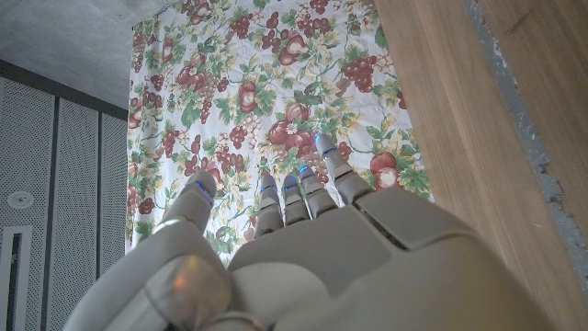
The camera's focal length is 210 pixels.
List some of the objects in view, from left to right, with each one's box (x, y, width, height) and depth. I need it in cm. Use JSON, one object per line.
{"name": "gray perforated panel", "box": [47, 99, 51, 231], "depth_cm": 104.2}
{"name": "gray perforated panel", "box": [99, 115, 29, 159], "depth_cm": 129.2}
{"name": "floral fruit-print curtain", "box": [126, 0, 306, 264], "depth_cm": 61.3}
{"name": "brown wooden panel", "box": [376, 0, 212, 330], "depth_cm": 25.7}

